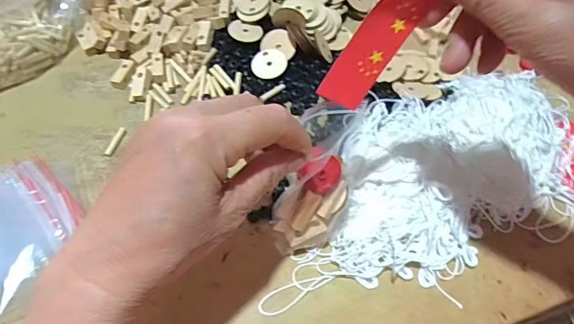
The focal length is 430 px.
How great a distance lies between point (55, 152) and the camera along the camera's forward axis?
0.374 meters

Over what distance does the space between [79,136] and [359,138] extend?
0.250m

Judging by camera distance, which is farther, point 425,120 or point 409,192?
point 425,120

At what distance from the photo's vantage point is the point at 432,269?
330 mm

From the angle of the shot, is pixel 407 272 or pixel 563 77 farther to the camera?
pixel 407 272

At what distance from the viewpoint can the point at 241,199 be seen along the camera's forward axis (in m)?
0.229

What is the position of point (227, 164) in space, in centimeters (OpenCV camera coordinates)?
(-2.9, 0.1, 21.1)

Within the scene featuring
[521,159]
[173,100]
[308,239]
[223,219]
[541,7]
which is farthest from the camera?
[173,100]

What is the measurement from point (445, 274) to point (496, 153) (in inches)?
4.34

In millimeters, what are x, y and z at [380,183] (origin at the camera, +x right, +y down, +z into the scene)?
(74, 17, 342)

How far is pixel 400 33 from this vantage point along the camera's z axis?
232 millimetres

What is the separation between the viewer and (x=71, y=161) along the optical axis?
36.8 centimetres

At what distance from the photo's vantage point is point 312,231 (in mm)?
321

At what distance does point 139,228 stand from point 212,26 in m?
0.289

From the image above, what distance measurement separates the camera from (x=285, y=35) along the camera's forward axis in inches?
17.34

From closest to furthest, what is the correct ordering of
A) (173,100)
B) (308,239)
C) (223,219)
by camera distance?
1. (223,219)
2. (308,239)
3. (173,100)

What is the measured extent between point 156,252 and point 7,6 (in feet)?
1.294

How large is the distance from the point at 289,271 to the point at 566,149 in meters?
0.275

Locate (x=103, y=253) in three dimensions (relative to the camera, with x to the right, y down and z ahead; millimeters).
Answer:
(-85, 42, 199)

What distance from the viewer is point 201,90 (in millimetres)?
417

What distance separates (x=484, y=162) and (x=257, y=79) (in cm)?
22.0

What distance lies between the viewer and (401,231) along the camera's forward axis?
0.329 meters

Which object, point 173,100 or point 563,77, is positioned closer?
point 563,77
